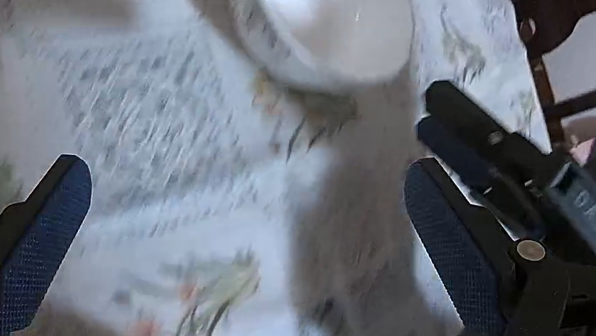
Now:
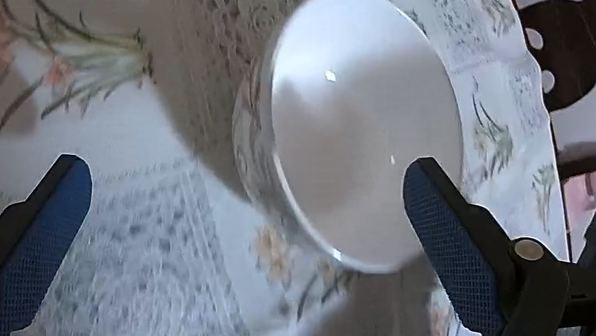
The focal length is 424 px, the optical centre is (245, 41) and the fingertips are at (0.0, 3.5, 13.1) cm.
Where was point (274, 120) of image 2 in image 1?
out of view
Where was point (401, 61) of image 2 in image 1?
out of view
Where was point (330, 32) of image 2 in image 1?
out of view
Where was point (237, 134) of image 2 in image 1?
[233, 1]
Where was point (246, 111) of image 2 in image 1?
out of view
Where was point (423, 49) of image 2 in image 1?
out of view
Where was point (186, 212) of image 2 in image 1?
[195, 56]
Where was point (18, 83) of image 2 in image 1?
out of view
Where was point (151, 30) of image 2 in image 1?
out of view
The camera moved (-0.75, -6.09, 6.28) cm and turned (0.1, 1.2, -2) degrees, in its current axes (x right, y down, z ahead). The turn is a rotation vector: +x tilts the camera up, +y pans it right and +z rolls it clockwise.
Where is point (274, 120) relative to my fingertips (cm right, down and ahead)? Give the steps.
Same point in image 1: out of view, so can't triangulate
Estimated depth ≈ 12.9 cm
Right of the camera = (x − centre x) × depth ÷ focal length = (274 − 245) × 12.9 ÷ 424 = 0.9 cm
Down from the camera = (y − centre y) × depth ÷ focal length = (120 − 41) × 12.9 ÷ 424 = 2.4 cm
From the fingertips = (right, down, depth) − fingertips = (0.9, 2.4, 12.9) − (0.0, 3.5, 13.1) = (0.9, -1.1, -0.2) cm
If I closed now, would that point be between the fingertips? maybe
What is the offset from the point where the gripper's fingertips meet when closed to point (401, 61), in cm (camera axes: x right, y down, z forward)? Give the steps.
Same point in image 1: out of view, so can't triangulate
Estimated depth ≈ 19.1 cm
Right of the camera ≈ 7.3 cm
Down from the camera ≈ 0.9 cm
From the fingertips = (right, down, depth) − fingertips = (7.3, 0.9, 19.1) − (0.0, 3.5, 13.1) = (7.3, -2.6, 6.0) cm
If I closed now, would that point be between the fingertips? no
